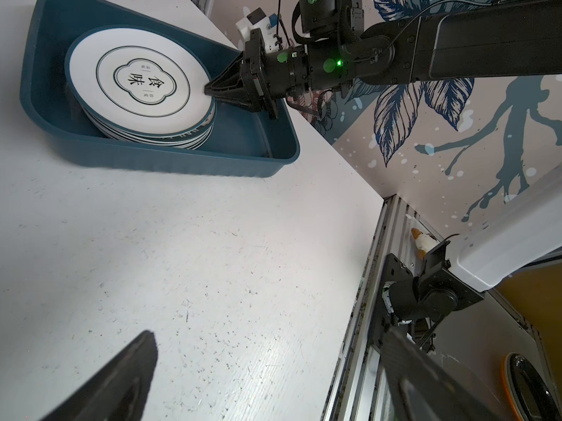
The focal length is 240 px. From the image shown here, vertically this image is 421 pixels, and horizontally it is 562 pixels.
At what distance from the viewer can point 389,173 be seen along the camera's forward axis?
65.7 cm

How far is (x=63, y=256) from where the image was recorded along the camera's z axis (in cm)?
23.6

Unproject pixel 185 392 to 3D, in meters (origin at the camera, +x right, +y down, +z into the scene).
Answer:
(-0.099, 0.176, 0.244)

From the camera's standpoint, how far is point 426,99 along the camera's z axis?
0.524 metres

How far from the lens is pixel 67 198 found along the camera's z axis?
25.9 centimetres

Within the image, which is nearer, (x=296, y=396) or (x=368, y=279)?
(x=296, y=396)

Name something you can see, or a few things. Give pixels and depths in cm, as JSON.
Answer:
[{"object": "teal plastic bin", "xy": [170, 165], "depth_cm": 31.4}, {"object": "top plate", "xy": [141, 81], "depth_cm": 32.6}]

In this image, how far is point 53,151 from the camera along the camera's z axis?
271mm

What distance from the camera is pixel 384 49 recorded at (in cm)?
25.0

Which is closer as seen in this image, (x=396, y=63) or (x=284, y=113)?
(x=396, y=63)

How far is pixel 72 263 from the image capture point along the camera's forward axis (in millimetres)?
238

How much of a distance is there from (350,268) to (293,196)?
0.540 ft

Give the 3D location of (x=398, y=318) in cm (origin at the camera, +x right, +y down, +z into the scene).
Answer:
(20.3, 17.6, 42.9)

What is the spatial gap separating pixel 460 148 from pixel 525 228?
338 mm

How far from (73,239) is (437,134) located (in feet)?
2.235

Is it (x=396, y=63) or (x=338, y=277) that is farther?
(x=338, y=277)

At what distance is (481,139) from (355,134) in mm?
258

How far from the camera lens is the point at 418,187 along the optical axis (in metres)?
0.643
